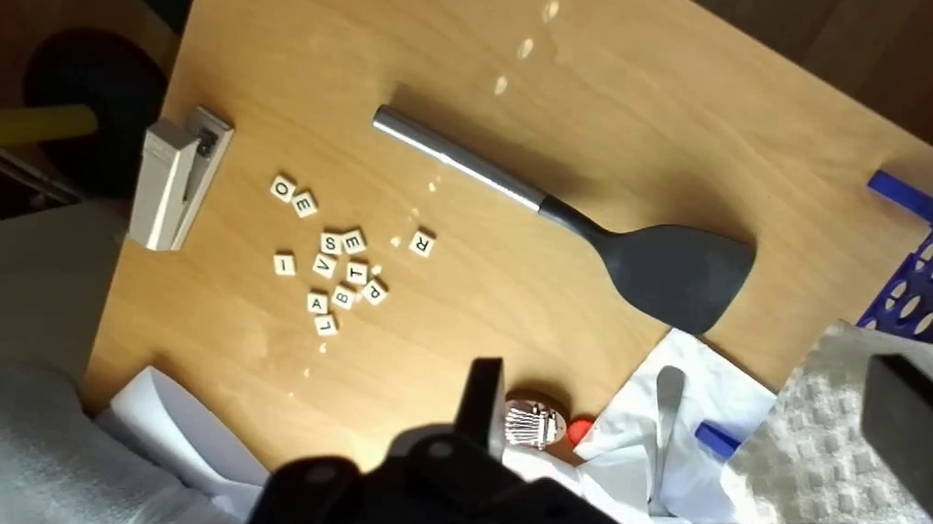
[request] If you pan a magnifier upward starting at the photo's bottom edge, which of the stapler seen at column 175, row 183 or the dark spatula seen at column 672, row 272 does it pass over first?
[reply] the dark spatula
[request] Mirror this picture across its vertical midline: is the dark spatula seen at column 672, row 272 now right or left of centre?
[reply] left
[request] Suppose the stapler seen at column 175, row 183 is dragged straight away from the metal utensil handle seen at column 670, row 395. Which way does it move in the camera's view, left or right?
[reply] left
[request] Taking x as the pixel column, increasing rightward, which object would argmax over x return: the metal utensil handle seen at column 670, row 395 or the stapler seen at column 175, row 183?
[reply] the metal utensil handle
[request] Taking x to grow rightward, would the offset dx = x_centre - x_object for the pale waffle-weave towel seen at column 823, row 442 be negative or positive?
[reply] negative
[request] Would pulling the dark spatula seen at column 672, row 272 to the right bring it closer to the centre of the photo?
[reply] no
